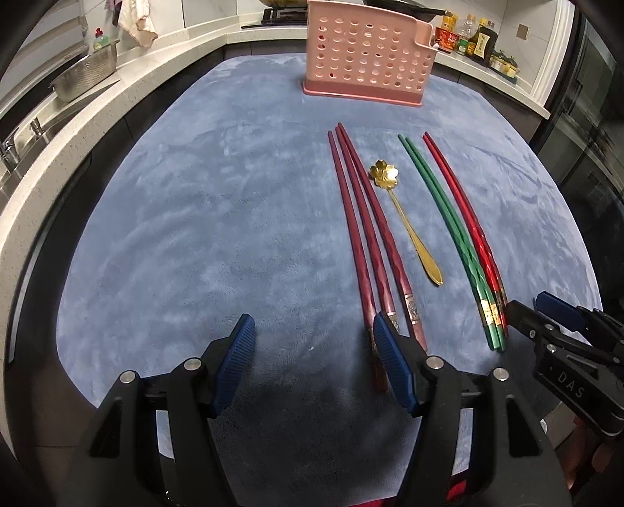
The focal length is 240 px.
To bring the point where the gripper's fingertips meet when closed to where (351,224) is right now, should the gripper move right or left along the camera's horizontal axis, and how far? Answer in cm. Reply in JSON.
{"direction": "right", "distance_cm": 2.9}

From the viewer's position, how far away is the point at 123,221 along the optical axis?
173mm

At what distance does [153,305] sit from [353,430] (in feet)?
0.502

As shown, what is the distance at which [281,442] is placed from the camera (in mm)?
104

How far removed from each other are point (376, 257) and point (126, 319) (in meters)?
0.189

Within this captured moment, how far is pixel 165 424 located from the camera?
0.334 feet

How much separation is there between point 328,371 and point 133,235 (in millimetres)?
188

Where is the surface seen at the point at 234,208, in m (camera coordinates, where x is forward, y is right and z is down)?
(0.180, -0.061, -0.035)

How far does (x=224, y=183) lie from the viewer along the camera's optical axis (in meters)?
0.194

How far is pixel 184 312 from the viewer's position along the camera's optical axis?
139 millimetres

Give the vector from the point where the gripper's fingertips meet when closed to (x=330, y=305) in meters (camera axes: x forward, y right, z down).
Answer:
(0.015, 0.011, -0.002)

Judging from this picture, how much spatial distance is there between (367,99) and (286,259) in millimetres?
276

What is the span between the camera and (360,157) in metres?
0.217

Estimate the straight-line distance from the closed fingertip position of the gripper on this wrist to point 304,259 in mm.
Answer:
43

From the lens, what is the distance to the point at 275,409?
114 millimetres

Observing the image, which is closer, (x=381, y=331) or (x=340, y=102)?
(x=381, y=331)

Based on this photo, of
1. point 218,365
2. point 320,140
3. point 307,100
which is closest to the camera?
point 218,365

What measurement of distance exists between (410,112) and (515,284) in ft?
0.872

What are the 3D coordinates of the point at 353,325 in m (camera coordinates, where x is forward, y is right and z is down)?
(0.140, 0.025, 0.044)

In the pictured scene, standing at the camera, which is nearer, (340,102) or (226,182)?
(226,182)

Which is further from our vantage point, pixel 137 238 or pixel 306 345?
pixel 137 238

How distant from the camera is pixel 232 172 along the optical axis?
201mm

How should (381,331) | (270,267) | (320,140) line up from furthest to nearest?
(320,140) → (270,267) → (381,331)

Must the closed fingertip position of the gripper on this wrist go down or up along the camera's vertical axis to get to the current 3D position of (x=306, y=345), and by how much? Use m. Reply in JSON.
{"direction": "down", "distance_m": 0.019}

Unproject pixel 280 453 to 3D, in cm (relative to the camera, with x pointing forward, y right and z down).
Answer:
(10.1, -1.9, 11.4)

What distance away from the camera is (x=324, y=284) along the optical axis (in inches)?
6.02

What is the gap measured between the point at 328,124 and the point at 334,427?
0.920 ft
